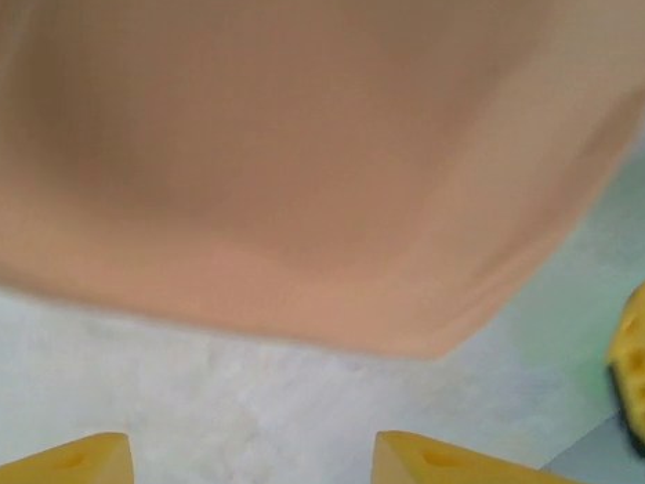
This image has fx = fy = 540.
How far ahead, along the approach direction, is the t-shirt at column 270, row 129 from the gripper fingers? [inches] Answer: The t-shirt at column 270, row 129: 3.7 in.
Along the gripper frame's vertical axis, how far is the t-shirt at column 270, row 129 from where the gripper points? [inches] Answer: Shift 1.4 in up.
